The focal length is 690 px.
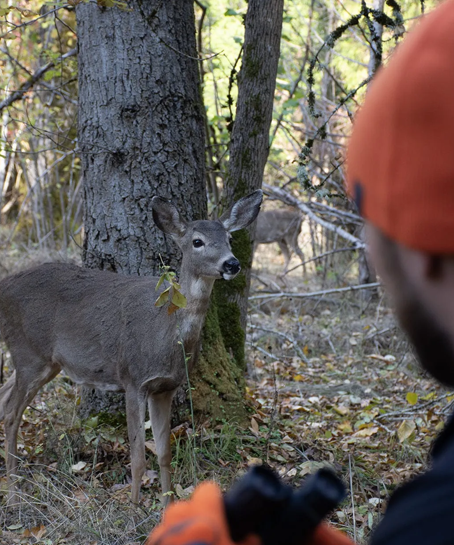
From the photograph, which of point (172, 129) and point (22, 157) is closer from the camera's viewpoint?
point (172, 129)

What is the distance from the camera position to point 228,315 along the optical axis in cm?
574

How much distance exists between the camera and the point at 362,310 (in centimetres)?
993

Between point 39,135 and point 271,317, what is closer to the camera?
point 39,135

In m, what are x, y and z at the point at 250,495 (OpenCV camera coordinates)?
(0.03, 0.28, 0.86)

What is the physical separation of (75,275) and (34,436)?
1290mm

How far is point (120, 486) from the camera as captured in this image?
4.48 m

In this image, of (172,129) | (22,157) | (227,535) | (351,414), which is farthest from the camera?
(22,157)

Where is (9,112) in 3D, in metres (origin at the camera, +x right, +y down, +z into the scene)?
(-2.17, -1.59, 6.85)

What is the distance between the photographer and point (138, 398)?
14.4 feet

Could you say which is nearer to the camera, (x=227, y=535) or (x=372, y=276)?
(x=227, y=535)

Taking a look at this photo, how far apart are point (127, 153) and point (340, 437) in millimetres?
2734

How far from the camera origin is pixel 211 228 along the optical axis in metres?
4.49

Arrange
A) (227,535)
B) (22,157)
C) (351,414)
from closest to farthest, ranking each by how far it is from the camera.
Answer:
(227,535) < (351,414) < (22,157)

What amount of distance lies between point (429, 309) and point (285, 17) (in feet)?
22.9

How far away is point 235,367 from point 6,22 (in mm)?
2983

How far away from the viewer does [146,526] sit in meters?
3.69

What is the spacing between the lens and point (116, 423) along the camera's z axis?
5062mm

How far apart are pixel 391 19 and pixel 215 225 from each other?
5.82 feet

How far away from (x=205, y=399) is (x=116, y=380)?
77cm

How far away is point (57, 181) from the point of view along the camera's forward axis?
12.5 m

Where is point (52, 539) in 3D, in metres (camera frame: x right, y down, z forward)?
(-0.90, 1.38, 3.55)

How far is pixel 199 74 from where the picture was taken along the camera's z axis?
5.32m
